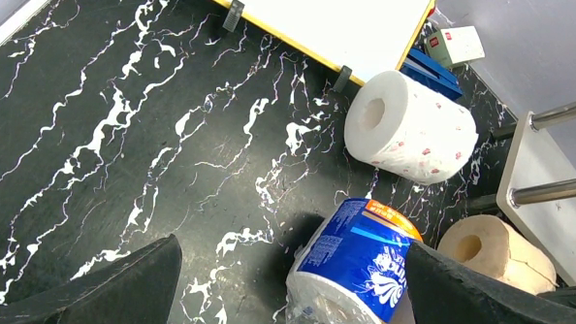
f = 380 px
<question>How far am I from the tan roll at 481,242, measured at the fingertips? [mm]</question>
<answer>Approx. 412mm</answer>
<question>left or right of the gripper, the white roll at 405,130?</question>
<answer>Right</answer>
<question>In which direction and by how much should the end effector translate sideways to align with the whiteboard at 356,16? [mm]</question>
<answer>71mm to the right</answer>
